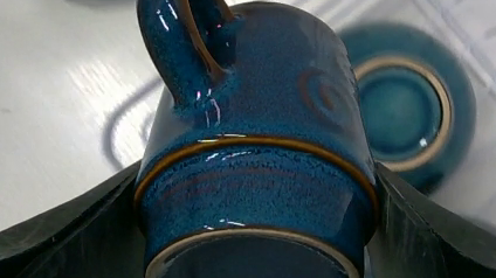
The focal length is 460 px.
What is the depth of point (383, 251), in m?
0.114
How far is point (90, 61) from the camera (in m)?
0.357
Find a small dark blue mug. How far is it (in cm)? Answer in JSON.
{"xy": [257, 202], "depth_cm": 9.7}
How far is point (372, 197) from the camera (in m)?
0.113
